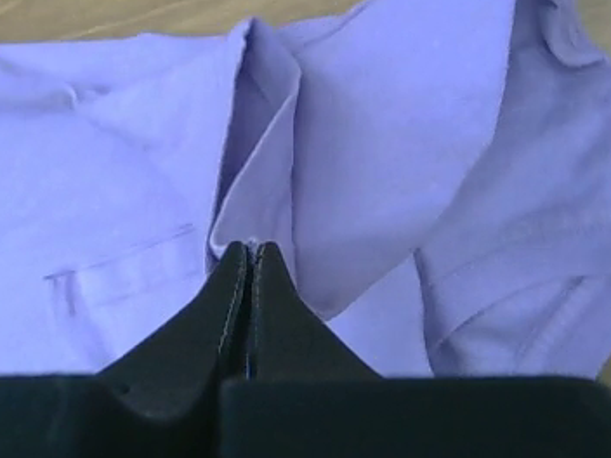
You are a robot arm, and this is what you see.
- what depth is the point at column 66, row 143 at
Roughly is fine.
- The point at column 66, row 143 lies at roughly 35 centimeters from the camera.
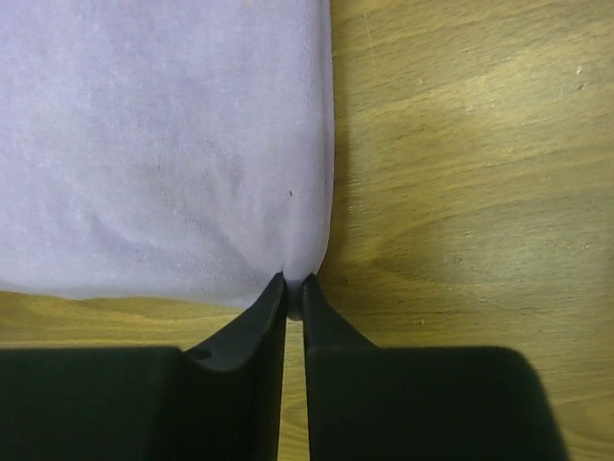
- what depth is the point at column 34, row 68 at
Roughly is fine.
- The point at column 34, row 68 lies at roughly 16 centimeters from the camera.
